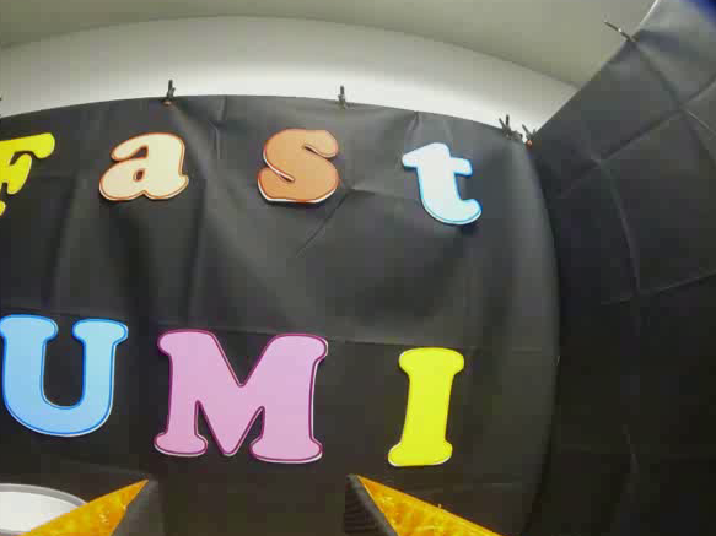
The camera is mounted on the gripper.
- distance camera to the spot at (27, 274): 60.8cm.
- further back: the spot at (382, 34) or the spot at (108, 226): The spot at (382, 34).
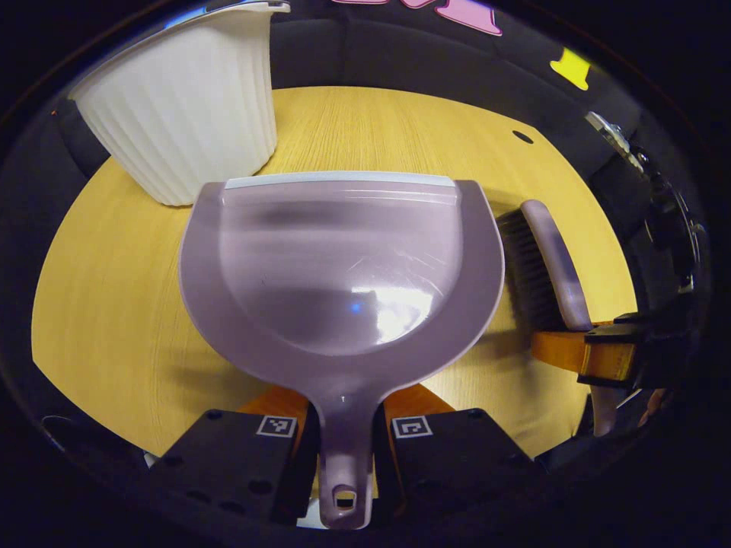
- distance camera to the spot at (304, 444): 6.5cm.
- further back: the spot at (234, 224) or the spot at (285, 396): The spot at (234, 224).
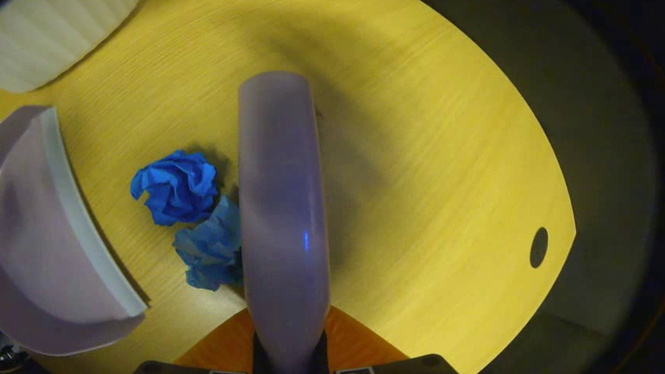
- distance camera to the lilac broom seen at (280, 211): 9.3cm.
